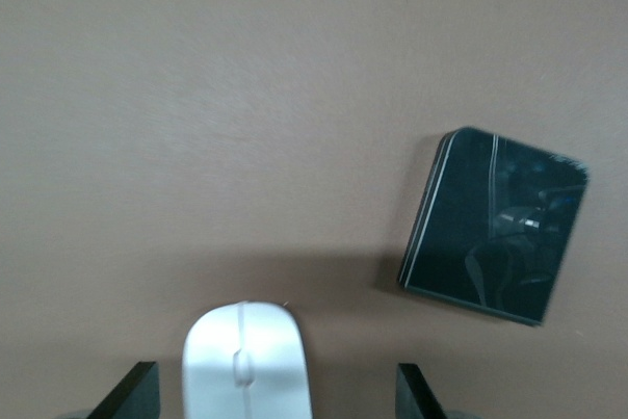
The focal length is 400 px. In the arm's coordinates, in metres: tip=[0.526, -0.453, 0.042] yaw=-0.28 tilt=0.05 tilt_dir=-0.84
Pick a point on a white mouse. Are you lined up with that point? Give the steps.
White mouse: at (245, 390)
Spot straight below the gripper: (279, 340)
Offset right in the image ≈ -0.016 m
Offset up in the image ≈ -0.021 m
Image right, in the arm's axes = (cos(yaw), sin(yaw)) = (cos(-0.28), sin(-0.28)) = (0.961, -0.276)
Image up, in the arm's axes = (-sin(yaw), cos(yaw)) = (0.276, 0.961)
Move = offset right × image right + offset up × image up = -0.016 × (0.961, -0.276) + (-0.021) × (0.276, 0.961) = (-0.021, -0.016) m
New position = tip + move = (0.526, -0.453) + (-0.021, -0.016) = (0.505, -0.469) m
Distance to move = √((-0.021)² + (-0.016)²) = 0.026 m
Lined up (within 0.02 m)? 0.026 ≥ 0.02, so no
